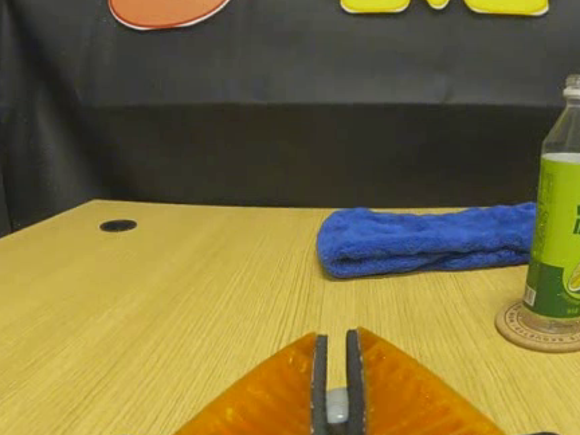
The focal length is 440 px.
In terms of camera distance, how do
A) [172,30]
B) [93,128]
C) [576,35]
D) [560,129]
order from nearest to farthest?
[560,129] < [576,35] < [172,30] < [93,128]

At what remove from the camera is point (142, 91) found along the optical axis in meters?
0.654

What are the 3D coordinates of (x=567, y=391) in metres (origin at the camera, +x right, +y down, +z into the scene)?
(0.158, 0.125, 0.196)

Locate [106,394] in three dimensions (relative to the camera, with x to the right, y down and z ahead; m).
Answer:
(-0.112, 0.124, 0.224)

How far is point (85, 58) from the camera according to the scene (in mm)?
663

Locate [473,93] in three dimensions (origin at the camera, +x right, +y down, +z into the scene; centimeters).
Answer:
(26.0, -19.7, 54.5)

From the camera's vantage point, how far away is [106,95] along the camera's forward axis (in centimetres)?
66.9

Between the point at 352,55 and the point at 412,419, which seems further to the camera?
the point at 352,55

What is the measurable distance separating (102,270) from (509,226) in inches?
16.82

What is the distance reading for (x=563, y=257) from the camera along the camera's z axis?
237mm

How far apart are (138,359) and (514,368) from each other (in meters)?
0.245

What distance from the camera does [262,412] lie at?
0.105 meters

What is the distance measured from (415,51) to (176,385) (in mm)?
555

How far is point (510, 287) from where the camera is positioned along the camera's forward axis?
13.50 inches

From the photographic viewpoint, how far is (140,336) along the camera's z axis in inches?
11.70

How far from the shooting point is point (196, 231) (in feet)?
1.818

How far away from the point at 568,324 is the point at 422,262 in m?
0.165

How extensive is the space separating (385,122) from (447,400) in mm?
535

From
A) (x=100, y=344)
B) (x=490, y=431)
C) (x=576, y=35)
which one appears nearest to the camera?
(x=490, y=431)

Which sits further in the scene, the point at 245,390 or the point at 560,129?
the point at 560,129

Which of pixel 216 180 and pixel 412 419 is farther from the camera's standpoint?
pixel 216 180

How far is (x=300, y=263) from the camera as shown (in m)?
0.440

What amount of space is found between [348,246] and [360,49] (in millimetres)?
355
